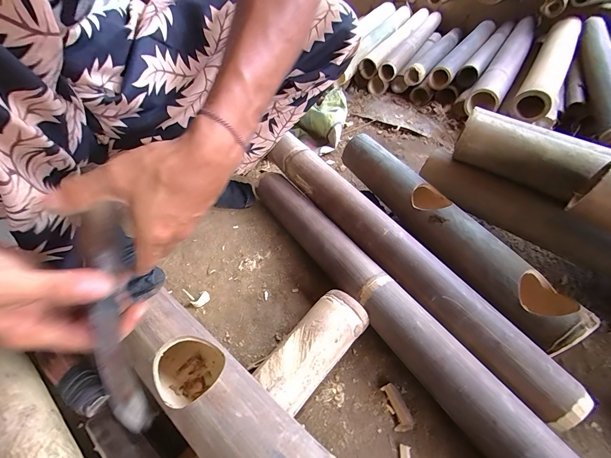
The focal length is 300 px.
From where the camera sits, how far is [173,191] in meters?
0.23

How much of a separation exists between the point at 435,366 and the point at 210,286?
344 millimetres

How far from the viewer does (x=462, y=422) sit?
0.34 m

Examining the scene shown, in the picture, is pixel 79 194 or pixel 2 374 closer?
pixel 79 194

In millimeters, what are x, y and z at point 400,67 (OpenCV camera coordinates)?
(286, -485, 920)

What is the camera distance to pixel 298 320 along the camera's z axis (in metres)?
0.46

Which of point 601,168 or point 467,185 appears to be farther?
point 467,185

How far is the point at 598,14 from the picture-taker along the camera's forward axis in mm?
935

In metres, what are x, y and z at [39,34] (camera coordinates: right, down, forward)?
(-0.155, -0.113, 0.174)

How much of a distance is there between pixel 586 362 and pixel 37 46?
2.175 feet

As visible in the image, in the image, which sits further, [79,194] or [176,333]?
[176,333]

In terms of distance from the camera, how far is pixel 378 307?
0.41 m

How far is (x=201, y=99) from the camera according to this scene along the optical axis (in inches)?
17.00

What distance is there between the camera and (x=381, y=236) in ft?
1.52

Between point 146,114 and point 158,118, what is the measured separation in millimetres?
16

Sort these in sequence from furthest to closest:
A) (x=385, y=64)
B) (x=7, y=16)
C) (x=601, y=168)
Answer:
(x=385, y=64)
(x=601, y=168)
(x=7, y=16)

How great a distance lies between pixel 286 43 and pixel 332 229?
29.8 cm

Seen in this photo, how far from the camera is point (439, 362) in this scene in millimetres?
352

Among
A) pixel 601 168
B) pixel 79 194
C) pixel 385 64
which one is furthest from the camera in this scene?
pixel 385 64

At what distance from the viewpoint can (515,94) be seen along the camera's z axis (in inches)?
29.00

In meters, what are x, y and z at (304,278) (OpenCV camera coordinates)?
(-0.002, 0.083, 0.507)

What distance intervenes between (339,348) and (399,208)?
276 mm

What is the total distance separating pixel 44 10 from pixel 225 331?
0.39 meters
